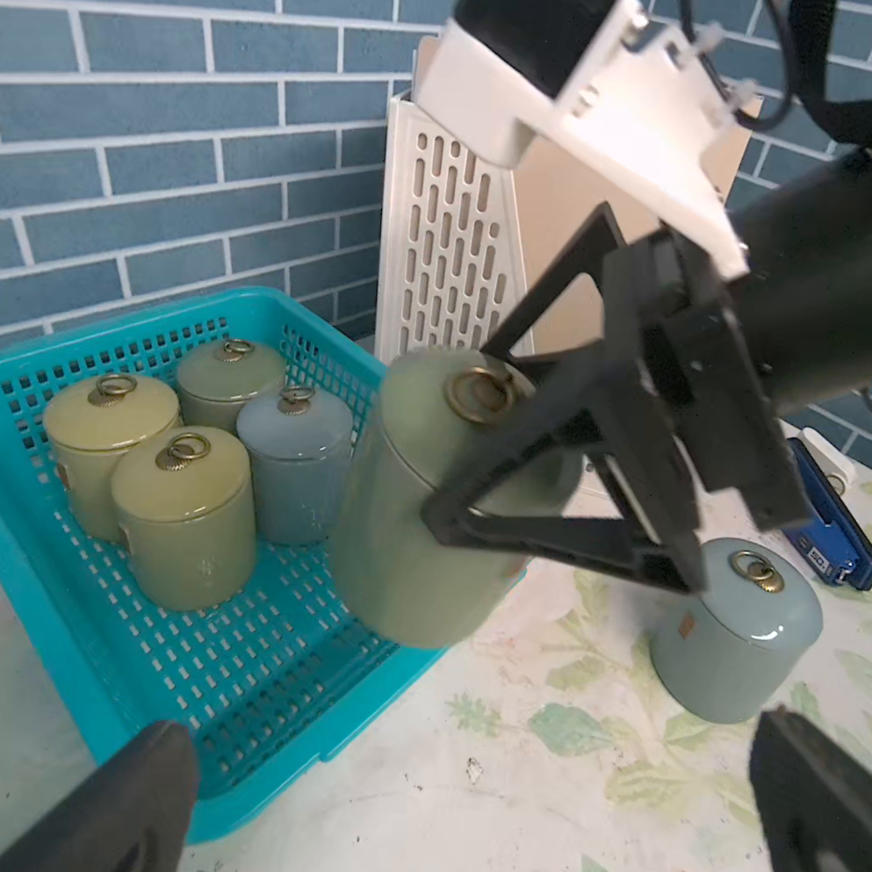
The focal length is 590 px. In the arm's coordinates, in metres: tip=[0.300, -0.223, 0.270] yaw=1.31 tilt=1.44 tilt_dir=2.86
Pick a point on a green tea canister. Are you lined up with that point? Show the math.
Green tea canister: pixel (423, 556)
Spot straight below the gripper: below the picture
Gap right in the picture ≈ -0.007 m
Gap up in the picture ≈ 0.075 m
Picture right, in the arm's axes = (cos(yaw), sin(yaw)) = (cos(1.31), sin(1.31)) = (0.258, 0.966)
Picture up, in the arm's axes = (-sin(yaw), cos(yaw)) = (-0.966, 0.258)
Move = gap right · picture right + gap up · picture up = -0.007 · (0.258, 0.966) + 0.075 · (-0.966, 0.258) = (-0.074, 0.013) m
Target = tip + move = (0.300, -0.223) + (-0.074, 0.013) = (0.226, -0.210) m
Length of the move = √((-0.074)² + 0.013²) = 0.075 m
Lined up (within 0.02 m)? 0.075 ≥ 0.02, so no
